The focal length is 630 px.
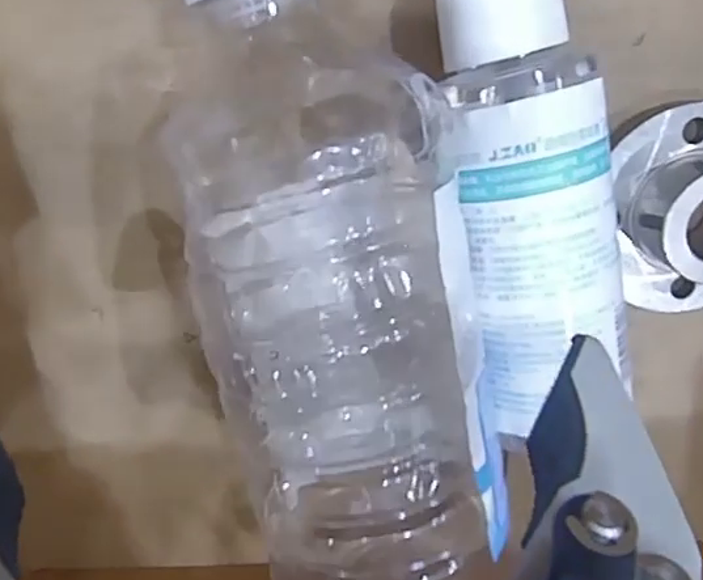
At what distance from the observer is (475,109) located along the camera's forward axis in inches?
6.49

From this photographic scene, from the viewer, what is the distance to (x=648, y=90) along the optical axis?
0.657 feet

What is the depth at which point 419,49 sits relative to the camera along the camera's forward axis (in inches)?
7.64

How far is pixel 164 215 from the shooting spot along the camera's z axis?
20.1cm

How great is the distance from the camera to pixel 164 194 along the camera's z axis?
0.199m

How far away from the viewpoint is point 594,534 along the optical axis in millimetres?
87
